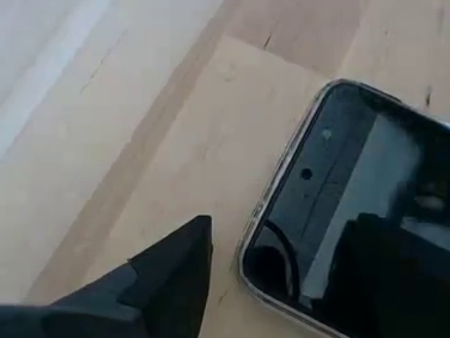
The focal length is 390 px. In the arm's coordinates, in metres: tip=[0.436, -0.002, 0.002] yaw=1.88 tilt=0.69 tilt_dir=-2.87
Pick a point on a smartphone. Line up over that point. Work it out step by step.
Smartphone: pixel (364, 210)
Where the gripper would land: (283, 239)
Gap right in the picture ~ 0.022 m
Gap up in the picture ~ 0.007 m
Picture right, in the arm's axes = (cos(yaw), sin(yaw)) = (cos(1.88), sin(1.88)) = (-0.304, 0.953)
Picture up, in the arm's axes = (-sin(yaw), cos(yaw)) = (-0.953, -0.304)
Move = gap right * picture right + gap up * picture up = 0.022 * (-0.304, 0.953) + 0.007 * (-0.953, -0.304) = (-0.013, 0.019) m
New position = tip + move = (0.436, -0.002) + (-0.013, 0.019) = (0.423, 0.017) m
Length of the move = sqrt((-0.013)**2 + 0.019**2) = 0.023 m
Already lined up (within 0.02 m)? 0.023 >= 0.02, so no
